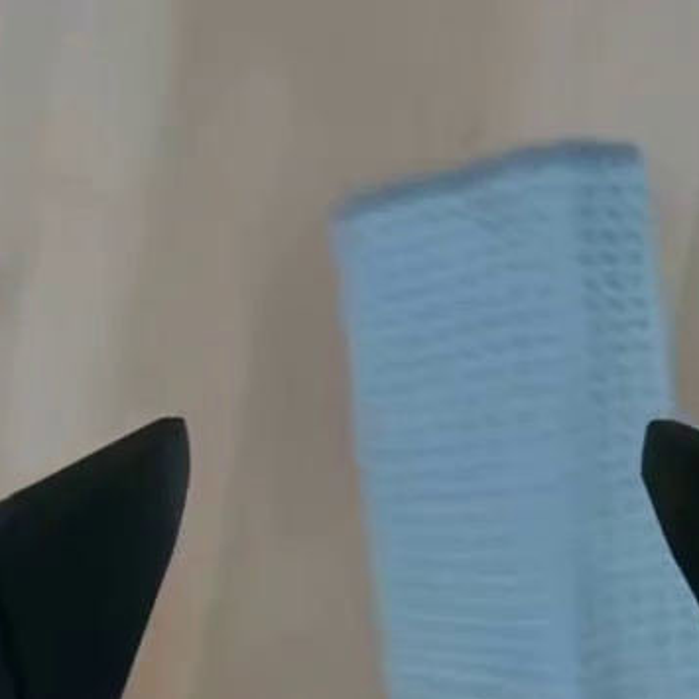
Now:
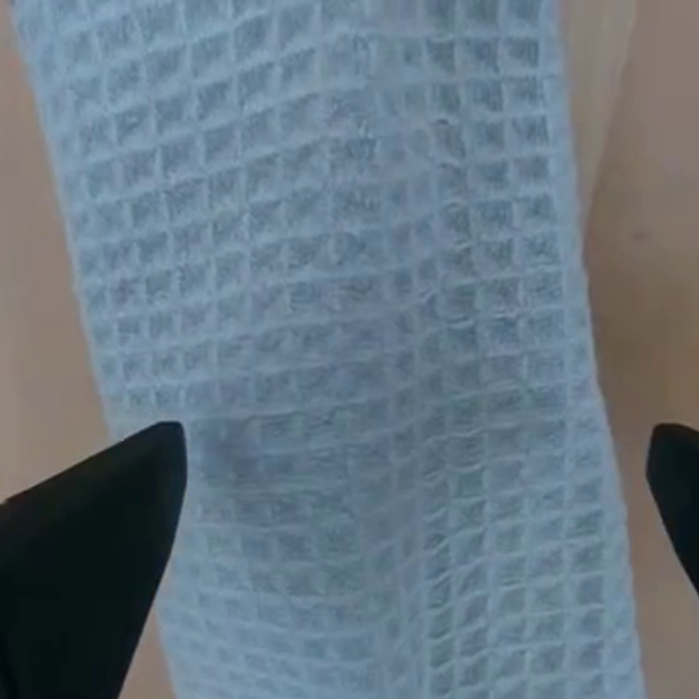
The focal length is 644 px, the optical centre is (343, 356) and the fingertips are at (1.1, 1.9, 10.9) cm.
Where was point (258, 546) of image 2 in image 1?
[476, 556]
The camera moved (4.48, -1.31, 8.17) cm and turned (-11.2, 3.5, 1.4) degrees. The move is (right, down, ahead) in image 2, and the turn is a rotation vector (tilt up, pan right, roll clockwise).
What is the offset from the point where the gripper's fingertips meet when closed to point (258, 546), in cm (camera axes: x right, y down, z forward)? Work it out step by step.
Match in image 1: (476, 556)
Lens distortion: small
Without the rotation = (476, 556) rotated by (11.2, -3.5, -1.4) degrees = (434, 420)
Disparity in x = 434 - 258 = 176 px
Pixels from centre = 434 - 343 = 91 px
Depth = (focal length · move right - pixels from centre · move ahead) / disparity = (644 · 4.48 - 91 · 8.17) / 176 = (2885.12 - 743.47) / 176 = 2141.65 / 176 = 12.2 cm
Right of the camera = (x - centre x) · depth / focal length = (258 - 343) · 12.2 / 644 = -1.6 cm
Down from the camera = (y - centre y) · depth / focal length = (546 - 356) · 12.2 / 644 = 3.6 cm
Offset = (right, down, depth) - fingertips = (-1.6, 3.6, 12.2) - (1.1, 1.9, 10.9) = (-2.7, 1.7, 1.3) cm
Between the fingers? no
